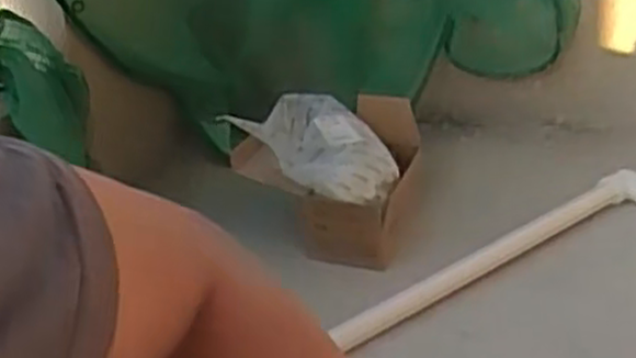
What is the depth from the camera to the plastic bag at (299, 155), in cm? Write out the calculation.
Opposite edges: (218, 118), (388, 148)
Physical size across the view ≈ 20.9 cm
Apparent size = sqrt((388 - 218)^2 + (148 - 118)^2) = 173 px
Focal length ≈ 860 px
Depth = focal length * physical size / apparent size = 860 * 20.9 / 173 = 103.9 cm
